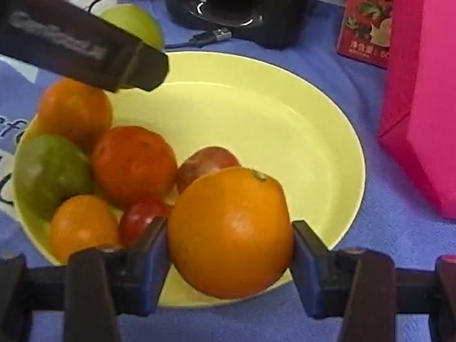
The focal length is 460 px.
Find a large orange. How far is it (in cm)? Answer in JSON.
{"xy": [231, 246], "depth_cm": 11.7}
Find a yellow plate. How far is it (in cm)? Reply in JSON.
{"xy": [283, 129], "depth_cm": 27.6}
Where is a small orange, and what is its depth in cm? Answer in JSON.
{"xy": [83, 221], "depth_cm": 18.5}
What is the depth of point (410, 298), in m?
0.086
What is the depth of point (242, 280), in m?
0.118
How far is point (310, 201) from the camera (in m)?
0.231
